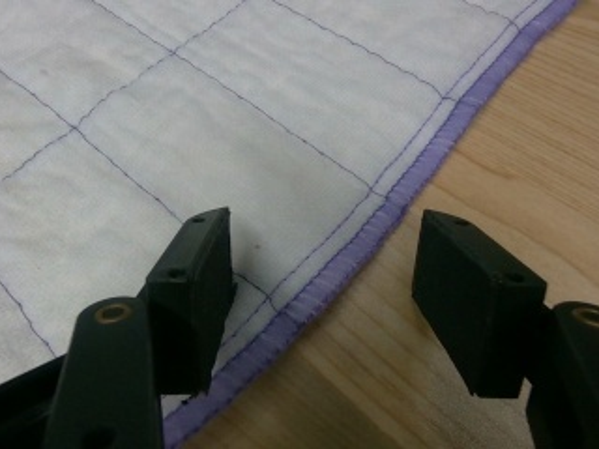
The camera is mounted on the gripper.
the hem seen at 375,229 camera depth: 5 inches
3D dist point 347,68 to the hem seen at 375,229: 3 inches
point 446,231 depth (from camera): 3 inches
